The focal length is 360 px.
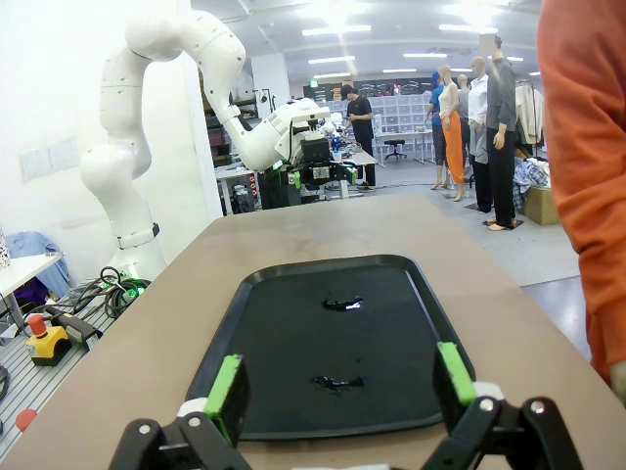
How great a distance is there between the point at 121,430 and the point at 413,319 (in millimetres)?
314

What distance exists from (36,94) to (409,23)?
4274 millimetres

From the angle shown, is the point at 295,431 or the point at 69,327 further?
the point at 69,327

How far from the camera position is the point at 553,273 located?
202.1 centimetres

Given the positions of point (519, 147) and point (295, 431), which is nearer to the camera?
point (295, 431)

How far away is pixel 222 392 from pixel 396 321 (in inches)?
11.60

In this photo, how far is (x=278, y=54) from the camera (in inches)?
191.38

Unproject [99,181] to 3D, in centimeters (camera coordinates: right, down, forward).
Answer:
(-46.2, -14.5, 69.7)

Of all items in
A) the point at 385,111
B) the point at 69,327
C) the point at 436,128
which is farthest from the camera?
the point at 385,111

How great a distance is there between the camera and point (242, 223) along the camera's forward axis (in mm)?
895

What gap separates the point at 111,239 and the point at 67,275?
1.602 ft

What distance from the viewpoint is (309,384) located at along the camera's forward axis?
30.3 cm

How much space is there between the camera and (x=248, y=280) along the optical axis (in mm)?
528

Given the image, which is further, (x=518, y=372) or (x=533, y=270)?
(x=533, y=270)

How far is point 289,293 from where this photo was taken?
481 millimetres

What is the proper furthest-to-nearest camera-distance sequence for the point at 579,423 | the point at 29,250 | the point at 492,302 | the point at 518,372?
the point at 29,250, the point at 492,302, the point at 518,372, the point at 579,423

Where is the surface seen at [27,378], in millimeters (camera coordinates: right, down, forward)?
(-563, 267, 527)

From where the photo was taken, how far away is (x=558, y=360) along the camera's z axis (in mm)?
252

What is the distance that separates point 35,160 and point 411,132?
5005mm

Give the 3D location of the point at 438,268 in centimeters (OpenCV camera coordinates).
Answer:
(18.2, 3.1, 46.7)

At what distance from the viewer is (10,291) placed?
2.516 feet

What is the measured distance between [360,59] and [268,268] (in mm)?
5404

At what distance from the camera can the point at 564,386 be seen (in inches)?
8.79
